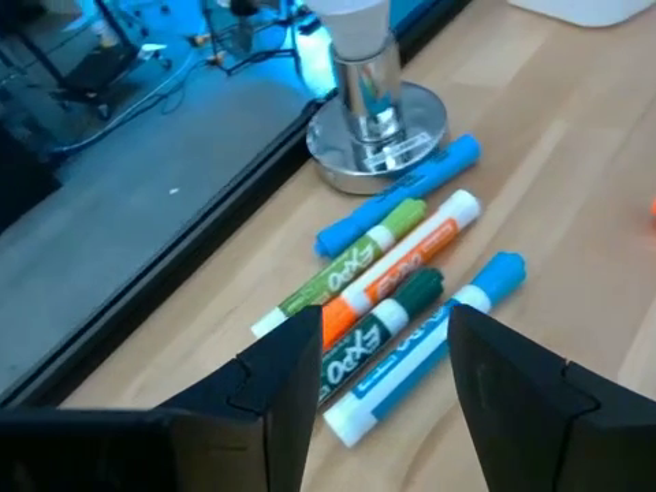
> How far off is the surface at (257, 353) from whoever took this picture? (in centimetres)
7.8
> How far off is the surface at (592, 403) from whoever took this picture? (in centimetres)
5.8
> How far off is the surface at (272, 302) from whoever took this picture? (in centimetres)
26.3
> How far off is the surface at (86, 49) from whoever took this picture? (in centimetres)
317.1
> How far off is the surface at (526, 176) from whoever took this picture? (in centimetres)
26.1
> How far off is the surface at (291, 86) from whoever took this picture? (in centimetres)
226.4
